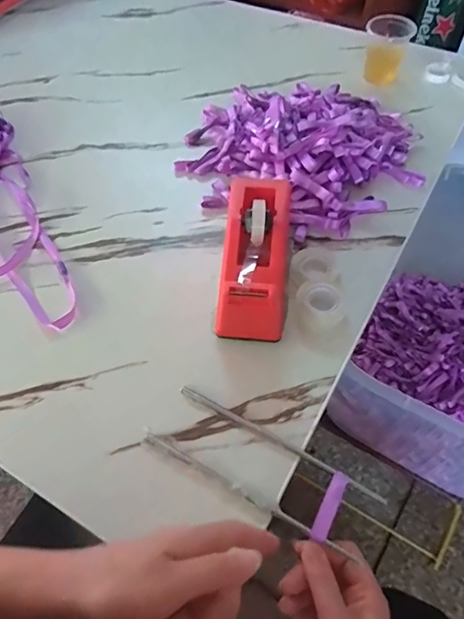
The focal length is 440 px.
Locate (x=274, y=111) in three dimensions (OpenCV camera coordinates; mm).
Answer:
(50, -234, 533)

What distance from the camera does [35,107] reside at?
660 millimetres

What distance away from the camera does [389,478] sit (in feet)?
3.418

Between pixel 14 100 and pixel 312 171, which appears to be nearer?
pixel 312 171

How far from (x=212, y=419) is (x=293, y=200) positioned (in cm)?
26.3

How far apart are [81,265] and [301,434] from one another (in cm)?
28.7

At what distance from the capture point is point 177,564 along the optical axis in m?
0.242

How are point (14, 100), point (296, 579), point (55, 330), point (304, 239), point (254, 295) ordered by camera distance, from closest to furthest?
point (296, 579) → point (254, 295) → point (55, 330) → point (304, 239) → point (14, 100)

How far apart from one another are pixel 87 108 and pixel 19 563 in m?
0.625

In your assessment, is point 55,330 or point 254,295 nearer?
point 254,295

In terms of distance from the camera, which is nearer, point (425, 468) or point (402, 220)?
point (402, 220)

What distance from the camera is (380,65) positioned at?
63.5cm

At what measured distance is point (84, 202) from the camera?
1.726ft

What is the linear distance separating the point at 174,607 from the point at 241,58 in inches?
32.84

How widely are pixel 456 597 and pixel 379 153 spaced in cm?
91.6

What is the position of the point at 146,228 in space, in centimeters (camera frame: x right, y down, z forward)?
(-9.6, -9.1, 50.3)

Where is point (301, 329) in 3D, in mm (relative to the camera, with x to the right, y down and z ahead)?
(67, 20, 429)

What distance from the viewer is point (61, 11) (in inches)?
32.47

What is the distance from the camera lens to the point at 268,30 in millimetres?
790

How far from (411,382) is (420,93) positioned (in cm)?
44.1

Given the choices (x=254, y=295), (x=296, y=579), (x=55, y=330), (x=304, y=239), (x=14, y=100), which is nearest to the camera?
(x=296, y=579)

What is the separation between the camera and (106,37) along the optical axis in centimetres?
76.7

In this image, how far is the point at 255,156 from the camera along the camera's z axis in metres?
0.523
